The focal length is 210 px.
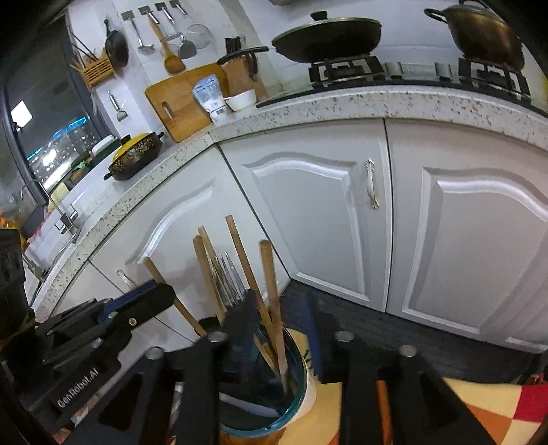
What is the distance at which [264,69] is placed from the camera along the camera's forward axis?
0.708m

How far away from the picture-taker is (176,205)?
1.638 feet

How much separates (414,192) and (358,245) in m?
0.231

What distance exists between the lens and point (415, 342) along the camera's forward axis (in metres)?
0.566

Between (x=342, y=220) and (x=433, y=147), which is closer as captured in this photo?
(x=433, y=147)

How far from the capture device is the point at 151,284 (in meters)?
0.130

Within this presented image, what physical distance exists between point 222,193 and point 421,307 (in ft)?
2.332

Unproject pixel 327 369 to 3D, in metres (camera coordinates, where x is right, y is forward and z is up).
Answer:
(0.019, 0.066, -0.046)

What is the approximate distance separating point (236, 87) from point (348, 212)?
0.700 meters

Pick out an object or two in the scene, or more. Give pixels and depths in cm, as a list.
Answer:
- teal utensil cup (298, 382): 14.6 cm

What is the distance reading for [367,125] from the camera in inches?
10.86

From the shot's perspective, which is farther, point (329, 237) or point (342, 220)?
point (329, 237)

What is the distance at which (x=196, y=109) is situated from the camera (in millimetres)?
676

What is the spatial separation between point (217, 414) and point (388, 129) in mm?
370

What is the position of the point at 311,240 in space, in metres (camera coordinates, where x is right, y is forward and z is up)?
(0.107, 0.636, 0.008)

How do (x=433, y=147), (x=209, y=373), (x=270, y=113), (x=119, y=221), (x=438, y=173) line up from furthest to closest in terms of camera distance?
(x=119, y=221), (x=270, y=113), (x=438, y=173), (x=433, y=147), (x=209, y=373)

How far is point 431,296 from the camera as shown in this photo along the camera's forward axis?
0.460 m

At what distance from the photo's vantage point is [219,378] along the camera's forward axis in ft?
0.203
